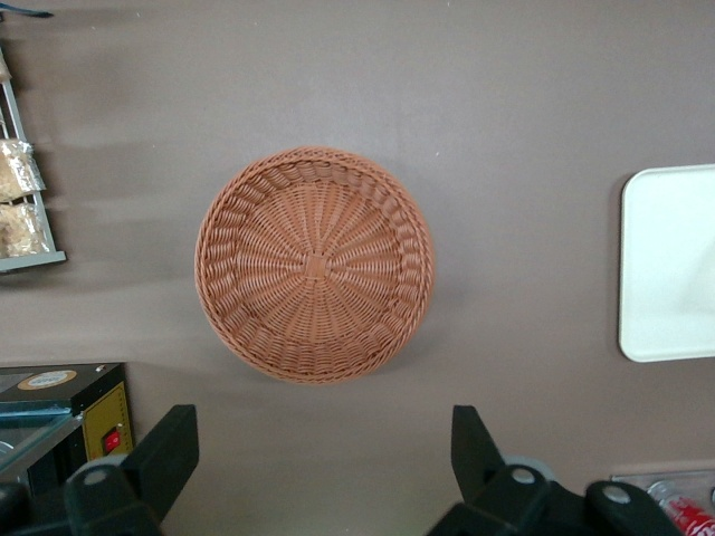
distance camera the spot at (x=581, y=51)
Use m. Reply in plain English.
Close to 0.545 m.
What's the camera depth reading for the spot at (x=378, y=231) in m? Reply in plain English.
It's roughly 0.562 m from the lens.
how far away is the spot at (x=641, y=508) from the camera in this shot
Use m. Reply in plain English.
Approximately 0.091 m.
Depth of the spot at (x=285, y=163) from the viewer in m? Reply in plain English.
0.509 m.
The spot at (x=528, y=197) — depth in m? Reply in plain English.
Maybe 0.573 m.
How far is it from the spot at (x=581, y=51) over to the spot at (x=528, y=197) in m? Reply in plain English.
Somewhere around 0.190 m.
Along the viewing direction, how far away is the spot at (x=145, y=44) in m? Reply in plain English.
Roughly 0.535 m.
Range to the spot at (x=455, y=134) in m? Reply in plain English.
Roughly 0.558 m from the viewpoint.
